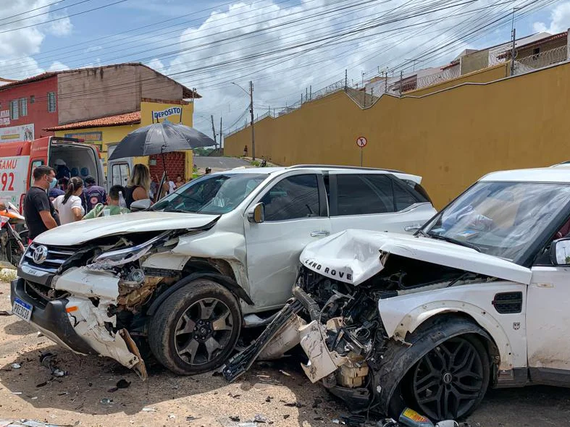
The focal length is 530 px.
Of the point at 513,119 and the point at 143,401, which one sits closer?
the point at 143,401

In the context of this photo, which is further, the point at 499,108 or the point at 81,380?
the point at 499,108

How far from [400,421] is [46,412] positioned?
245 cm

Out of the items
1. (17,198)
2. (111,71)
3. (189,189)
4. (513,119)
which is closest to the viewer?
(189,189)

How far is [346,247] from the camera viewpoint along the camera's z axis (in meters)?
4.32

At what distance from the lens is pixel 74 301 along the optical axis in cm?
402

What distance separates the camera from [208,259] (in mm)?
4640

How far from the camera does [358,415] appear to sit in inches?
142

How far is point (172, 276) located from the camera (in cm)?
438

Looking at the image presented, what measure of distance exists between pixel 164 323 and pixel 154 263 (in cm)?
48

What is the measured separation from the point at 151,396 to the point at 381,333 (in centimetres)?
180

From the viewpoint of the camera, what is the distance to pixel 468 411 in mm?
3684

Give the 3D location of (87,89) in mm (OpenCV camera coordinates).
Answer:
(-12133, -7622, 32315)

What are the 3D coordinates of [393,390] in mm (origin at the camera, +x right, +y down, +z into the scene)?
(695, 1136, 3446)

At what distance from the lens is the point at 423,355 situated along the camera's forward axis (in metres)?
3.44

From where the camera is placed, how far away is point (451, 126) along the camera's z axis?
673 inches

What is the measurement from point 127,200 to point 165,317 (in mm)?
4561

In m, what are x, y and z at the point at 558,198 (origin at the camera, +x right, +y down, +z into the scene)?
(1.94, -0.11, 3.85)

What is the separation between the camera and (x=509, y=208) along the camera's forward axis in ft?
13.4

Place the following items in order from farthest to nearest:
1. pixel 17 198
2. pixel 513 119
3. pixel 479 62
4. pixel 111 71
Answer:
pixel 111 71, pixel 479 62, pixel 513 119, pixel 17 198

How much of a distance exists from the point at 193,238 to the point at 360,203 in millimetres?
2115

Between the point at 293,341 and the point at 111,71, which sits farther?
the point at 111,71

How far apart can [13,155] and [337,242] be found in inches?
385
